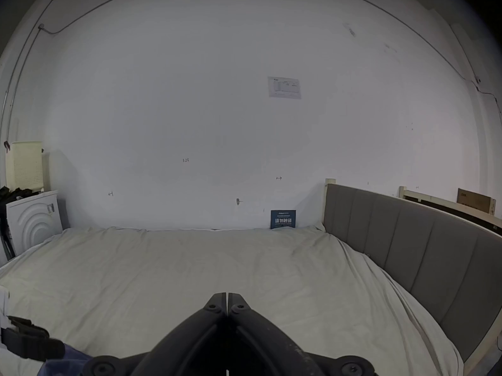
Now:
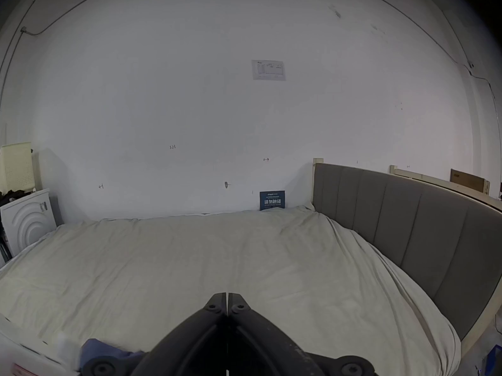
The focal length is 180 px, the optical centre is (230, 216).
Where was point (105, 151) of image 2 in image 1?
[117, 159]
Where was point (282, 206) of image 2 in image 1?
[292, 225]
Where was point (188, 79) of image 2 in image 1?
[205, 93]
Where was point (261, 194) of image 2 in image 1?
[272, 212]
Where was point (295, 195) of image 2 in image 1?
[305, 214]
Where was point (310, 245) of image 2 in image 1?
[322, 268]
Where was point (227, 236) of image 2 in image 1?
[239, 255]
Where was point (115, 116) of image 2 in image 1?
[129, 124]
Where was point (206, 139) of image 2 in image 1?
[220, 154]
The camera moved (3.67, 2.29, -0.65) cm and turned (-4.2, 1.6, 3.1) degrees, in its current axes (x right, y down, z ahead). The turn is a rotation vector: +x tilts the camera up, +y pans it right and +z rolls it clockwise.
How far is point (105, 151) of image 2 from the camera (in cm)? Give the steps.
Match in image 1: (117, 159)
Lens distortion: too large to triangulate
Estimated depth ~ 107.5 cm
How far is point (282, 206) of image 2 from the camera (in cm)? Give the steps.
Match in image 1: (292, 225)
Lens distortion: small
Without the rotation = (292, 225) rotated by (4.2, -1.6, -3.1) degrees = (286, 209)
Parallax in x = 286 - 282 = 4 px, too small to triangulate
Estimated depth ~ 124.5 cm
